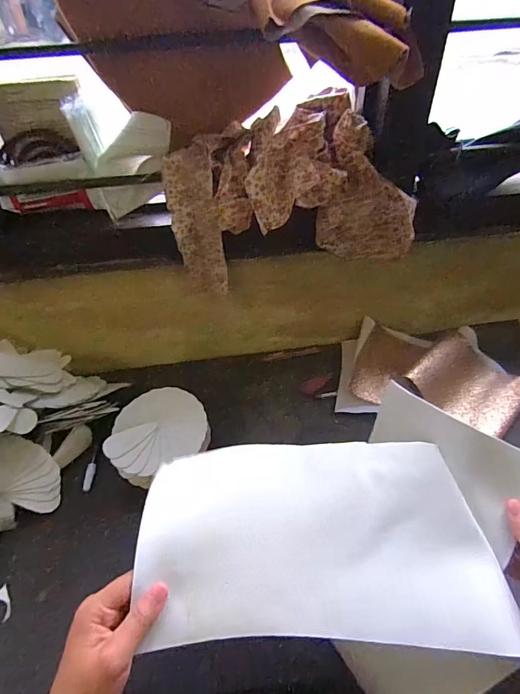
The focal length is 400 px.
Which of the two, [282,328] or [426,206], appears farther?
[282,328]

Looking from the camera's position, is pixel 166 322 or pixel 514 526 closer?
pixel 514 526

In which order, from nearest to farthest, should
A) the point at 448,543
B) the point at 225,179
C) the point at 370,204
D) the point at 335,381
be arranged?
the point at 448,543 → the point at 225,179 → the point at 370,204 → the point at 335,381

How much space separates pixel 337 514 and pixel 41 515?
37.2cm

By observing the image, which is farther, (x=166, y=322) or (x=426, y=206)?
(x=166, y=322)

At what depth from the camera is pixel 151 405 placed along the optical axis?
1.831 ft

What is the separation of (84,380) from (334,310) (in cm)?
40.8

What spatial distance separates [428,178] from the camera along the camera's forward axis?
55.7 cm

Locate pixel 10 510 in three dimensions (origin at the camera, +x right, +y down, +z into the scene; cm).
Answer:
(-30.0, 19.7, 48.2)

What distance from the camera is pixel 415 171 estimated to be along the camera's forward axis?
0.55 metres

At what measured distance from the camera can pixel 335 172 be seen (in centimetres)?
46.9

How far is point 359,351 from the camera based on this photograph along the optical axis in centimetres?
64.0

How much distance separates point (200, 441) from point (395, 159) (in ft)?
1.49

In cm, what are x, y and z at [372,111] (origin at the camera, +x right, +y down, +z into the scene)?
(13.9, -29.3, 49.7)

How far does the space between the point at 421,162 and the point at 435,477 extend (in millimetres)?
416

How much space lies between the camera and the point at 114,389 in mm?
597

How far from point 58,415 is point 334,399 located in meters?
0.39

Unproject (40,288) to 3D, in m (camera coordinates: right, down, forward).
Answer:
(-0.316, -0.084, 0.576)

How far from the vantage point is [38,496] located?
499mm

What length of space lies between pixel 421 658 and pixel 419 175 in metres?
0.55

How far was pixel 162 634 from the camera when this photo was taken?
1.021 feet

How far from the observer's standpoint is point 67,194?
21.23 inches

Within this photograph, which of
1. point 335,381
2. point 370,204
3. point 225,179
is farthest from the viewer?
point 335,381
